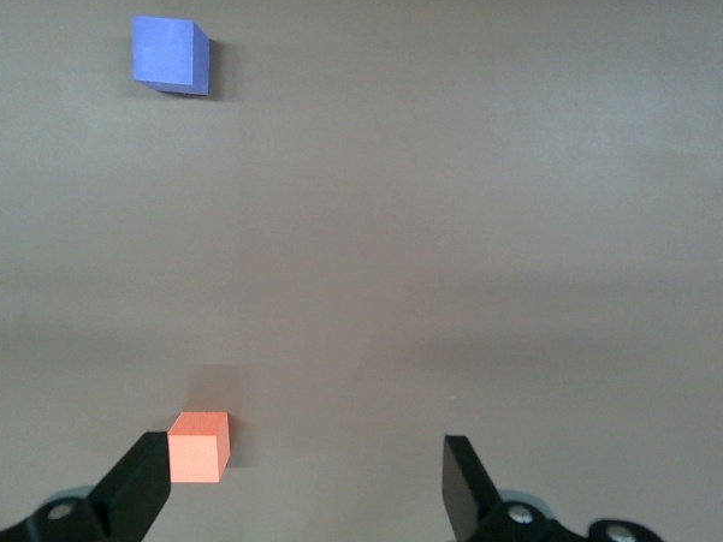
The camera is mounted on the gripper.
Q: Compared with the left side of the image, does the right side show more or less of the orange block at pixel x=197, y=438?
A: less
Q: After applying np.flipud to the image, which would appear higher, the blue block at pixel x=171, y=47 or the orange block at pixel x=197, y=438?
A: the orange block
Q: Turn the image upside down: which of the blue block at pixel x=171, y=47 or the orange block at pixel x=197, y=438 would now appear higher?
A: the orange block
